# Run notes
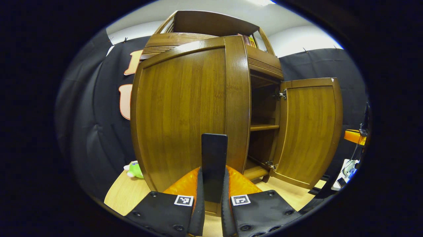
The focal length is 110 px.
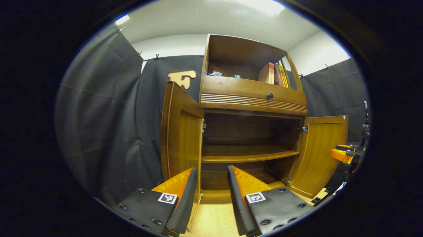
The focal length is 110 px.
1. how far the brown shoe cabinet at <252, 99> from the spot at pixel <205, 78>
188mm
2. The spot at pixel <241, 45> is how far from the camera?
488mm
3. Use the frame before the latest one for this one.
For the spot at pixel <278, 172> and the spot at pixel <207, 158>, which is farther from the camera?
The spot at pixel <278, 172>
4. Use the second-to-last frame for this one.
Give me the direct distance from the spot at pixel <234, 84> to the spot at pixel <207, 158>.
110mm
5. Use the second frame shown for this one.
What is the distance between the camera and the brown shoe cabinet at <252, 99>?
353mm
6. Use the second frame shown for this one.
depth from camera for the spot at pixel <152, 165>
808mm
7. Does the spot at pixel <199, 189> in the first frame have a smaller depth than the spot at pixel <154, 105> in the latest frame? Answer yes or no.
Yes
